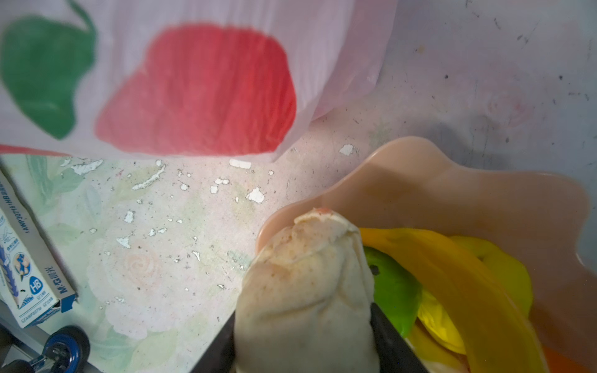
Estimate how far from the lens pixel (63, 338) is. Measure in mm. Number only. 207
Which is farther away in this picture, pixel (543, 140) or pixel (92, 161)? pixel (92, 161)
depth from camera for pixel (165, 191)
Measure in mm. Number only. 208
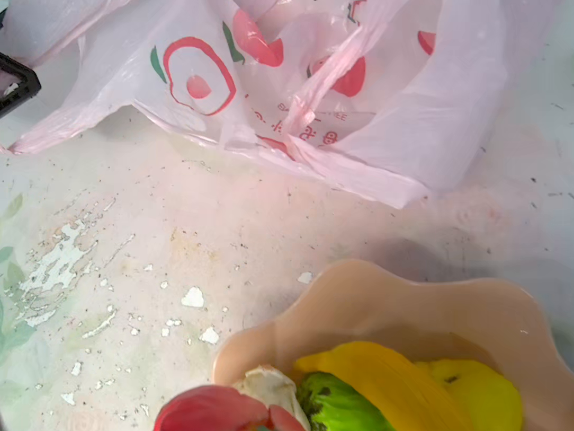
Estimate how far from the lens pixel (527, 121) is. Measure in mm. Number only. 346
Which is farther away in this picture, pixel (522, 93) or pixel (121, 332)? pixel (522, 93)
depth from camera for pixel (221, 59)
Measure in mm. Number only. 289
